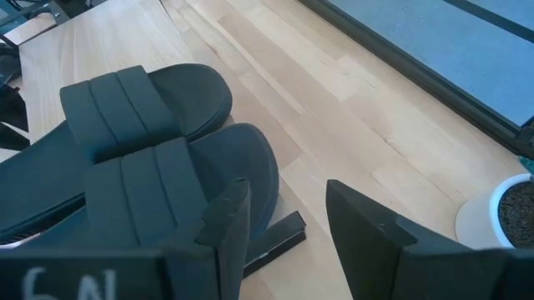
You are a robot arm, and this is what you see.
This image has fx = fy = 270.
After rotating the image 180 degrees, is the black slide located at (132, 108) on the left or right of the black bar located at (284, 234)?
right

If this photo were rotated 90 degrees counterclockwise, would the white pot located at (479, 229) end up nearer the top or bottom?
top

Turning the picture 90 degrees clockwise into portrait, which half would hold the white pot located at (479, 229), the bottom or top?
bottom

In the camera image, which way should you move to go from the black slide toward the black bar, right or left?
right

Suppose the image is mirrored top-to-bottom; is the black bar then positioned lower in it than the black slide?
no

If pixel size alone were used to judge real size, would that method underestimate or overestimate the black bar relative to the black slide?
underestimate

